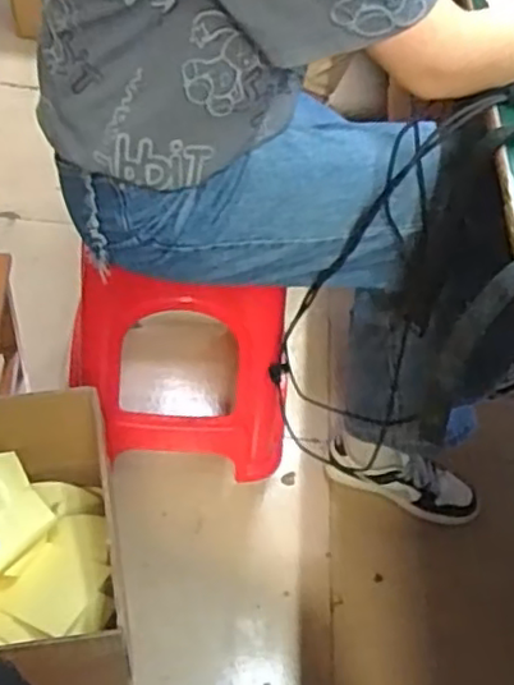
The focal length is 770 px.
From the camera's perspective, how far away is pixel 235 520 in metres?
1.303

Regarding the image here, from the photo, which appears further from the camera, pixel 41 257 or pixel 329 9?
pixel 41 257

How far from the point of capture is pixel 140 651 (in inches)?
46.29

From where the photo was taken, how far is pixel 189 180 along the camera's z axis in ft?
2.798

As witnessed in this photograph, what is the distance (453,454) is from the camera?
1.361 m

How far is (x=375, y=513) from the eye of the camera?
1320 mm

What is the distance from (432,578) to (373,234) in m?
0.634

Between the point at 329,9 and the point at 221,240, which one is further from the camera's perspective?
the point at 221,240

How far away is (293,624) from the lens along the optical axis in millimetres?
1208

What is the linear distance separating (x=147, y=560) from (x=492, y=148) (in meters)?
0.838

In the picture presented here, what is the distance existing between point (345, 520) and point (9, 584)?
1.955 ft

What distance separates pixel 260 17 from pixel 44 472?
0.701 m

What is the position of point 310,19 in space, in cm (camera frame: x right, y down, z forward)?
(4.4, -27.4, 69.6)

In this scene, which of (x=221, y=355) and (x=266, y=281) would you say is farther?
(x=221, y=355)

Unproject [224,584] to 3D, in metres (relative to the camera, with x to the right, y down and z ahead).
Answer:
(-0.053, 0.397, 1.239)

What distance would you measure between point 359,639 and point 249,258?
65.7 cm

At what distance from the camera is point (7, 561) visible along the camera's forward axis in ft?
3.167

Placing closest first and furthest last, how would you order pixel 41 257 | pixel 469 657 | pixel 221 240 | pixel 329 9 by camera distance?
1. pixel 329 9
2. pixel 221 240
3. pixel 469 657
4. pixel 41 257

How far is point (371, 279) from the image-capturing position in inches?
37.97

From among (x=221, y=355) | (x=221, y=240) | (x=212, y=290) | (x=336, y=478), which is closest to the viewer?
(x=221, y=240)

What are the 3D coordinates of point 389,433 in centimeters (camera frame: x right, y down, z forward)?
(20.0, 14.1, 119.5)

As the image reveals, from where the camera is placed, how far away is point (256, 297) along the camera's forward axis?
3.479ft

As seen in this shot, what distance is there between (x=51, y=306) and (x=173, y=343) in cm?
33.1
